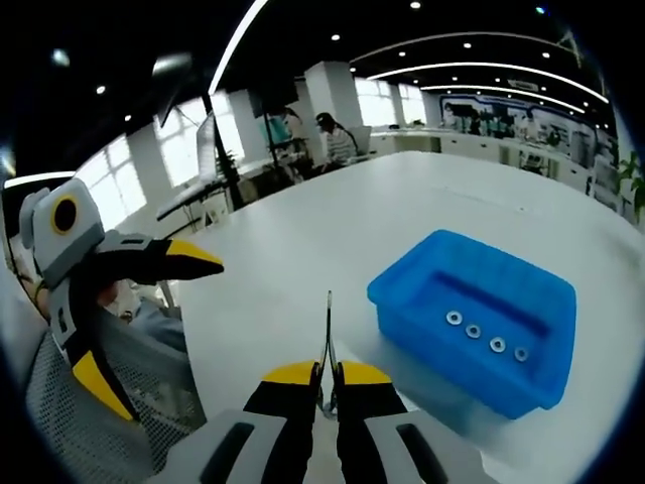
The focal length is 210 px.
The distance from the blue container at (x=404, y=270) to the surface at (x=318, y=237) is 203 mm.
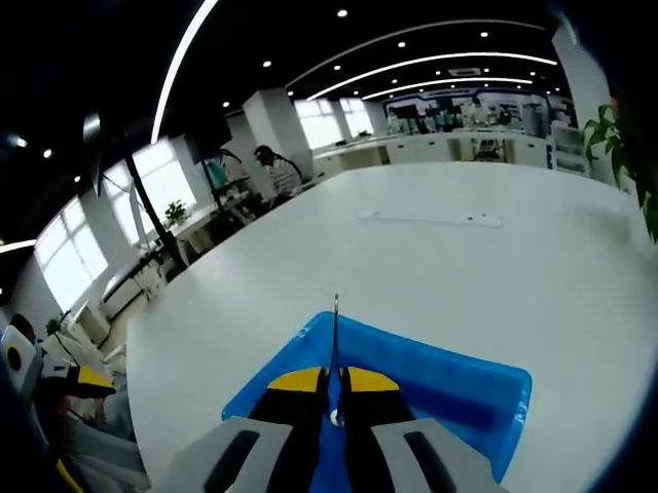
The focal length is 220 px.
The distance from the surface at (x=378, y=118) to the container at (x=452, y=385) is 7649 mm.
